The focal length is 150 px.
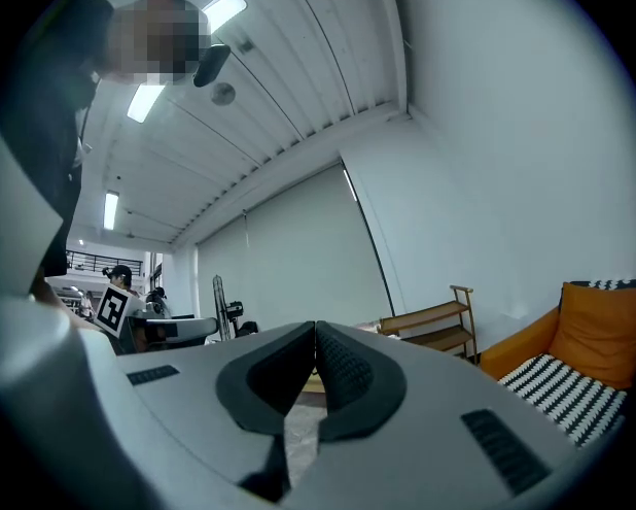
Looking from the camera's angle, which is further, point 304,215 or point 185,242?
point 185,242

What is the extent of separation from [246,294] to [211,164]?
1.796 meters

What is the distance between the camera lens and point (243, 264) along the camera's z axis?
2129 millimetres

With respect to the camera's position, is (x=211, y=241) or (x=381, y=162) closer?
(x=381, y=162)

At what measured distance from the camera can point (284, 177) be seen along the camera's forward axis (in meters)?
1.835

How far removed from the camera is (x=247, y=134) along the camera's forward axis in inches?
53.62

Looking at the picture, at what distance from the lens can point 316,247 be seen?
1.719 metres

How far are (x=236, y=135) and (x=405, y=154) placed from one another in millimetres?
1808

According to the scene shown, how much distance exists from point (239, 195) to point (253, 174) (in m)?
0.347

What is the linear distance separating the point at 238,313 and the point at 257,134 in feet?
6.266

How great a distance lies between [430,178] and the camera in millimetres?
1155

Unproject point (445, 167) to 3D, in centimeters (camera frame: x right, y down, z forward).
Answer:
(119.8, -81.4, 109.4)

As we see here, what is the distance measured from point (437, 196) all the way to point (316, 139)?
4.644 ft

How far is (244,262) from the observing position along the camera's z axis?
2129mm

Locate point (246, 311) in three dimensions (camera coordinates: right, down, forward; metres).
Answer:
(-1.017, 0.812, 2.045)

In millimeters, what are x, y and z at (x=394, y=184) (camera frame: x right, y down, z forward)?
(719, -652, 1291)

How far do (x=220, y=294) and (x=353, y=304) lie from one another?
4.145 feet

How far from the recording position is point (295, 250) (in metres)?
1.814

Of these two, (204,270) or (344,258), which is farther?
(204,270)

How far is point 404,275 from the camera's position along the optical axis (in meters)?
1.212

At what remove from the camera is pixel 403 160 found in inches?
49.71

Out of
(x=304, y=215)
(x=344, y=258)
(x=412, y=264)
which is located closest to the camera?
(x=412, y=264)

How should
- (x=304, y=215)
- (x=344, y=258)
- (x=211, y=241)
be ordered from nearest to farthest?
(x=344, y=258)
(x=304, y=215)
(x=211, y=241)
